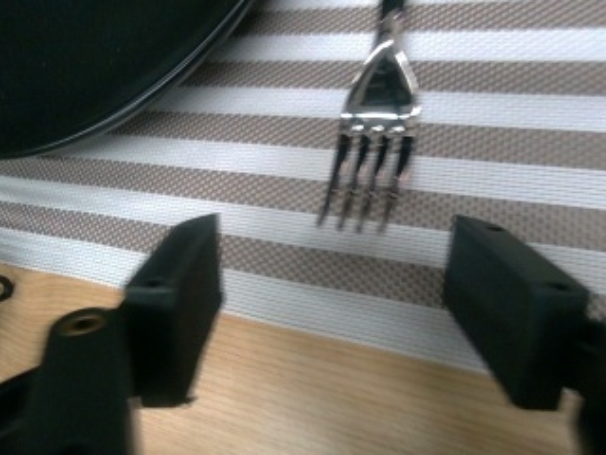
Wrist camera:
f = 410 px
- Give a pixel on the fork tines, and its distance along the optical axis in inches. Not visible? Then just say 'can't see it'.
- 372,143, 5.3 in
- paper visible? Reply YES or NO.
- NO
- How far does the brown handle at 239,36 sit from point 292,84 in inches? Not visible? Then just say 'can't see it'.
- can't see it
